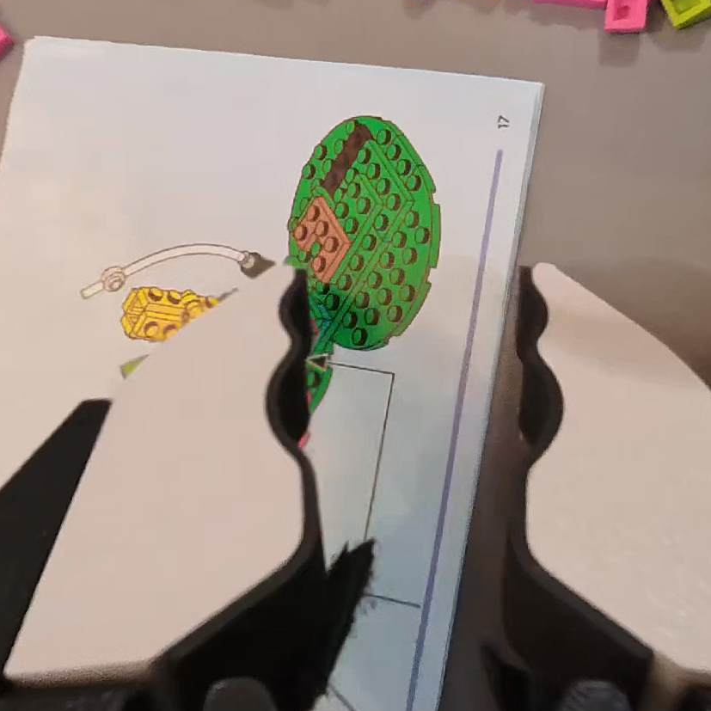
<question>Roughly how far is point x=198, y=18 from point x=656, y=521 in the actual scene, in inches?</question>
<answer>About 6.0 in, straight-line.</answer>
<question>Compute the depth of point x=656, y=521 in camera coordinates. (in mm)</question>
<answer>About 74 mm from the camera.</answer>
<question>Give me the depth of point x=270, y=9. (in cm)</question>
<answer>About 16.3 cm.</answer>
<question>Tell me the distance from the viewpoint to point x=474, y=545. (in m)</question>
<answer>About 0.141 m from the camera.</answer>
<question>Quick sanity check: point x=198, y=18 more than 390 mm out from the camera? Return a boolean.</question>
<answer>False</answer>
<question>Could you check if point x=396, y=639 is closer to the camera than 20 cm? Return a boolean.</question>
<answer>True</answer>
